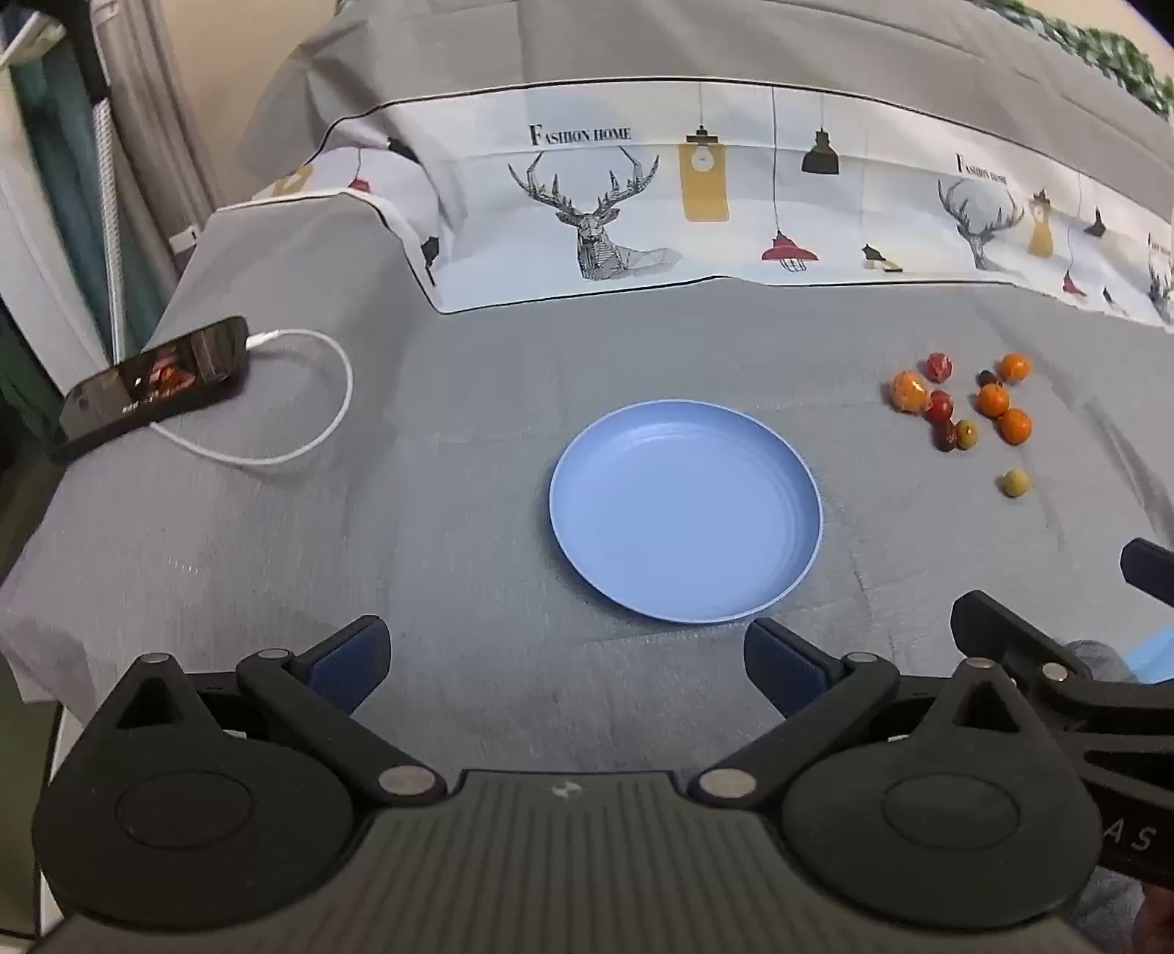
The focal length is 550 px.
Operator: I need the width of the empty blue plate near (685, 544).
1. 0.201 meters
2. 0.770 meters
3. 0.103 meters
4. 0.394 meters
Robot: 1
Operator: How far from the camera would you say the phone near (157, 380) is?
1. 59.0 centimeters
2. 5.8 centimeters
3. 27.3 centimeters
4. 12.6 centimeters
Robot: 3
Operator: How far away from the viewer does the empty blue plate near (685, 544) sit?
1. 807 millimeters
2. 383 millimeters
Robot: 2
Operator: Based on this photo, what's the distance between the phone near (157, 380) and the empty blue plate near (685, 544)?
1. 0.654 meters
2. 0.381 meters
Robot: 2
